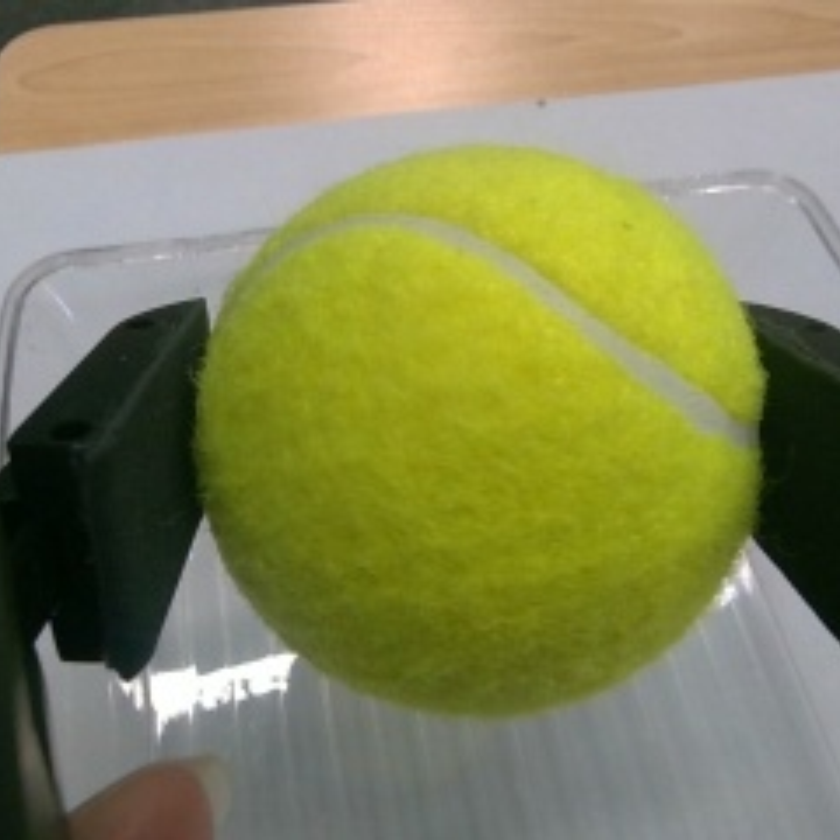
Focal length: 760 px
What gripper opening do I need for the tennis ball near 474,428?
6.6 cm.
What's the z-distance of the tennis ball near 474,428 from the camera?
7.8 cm.
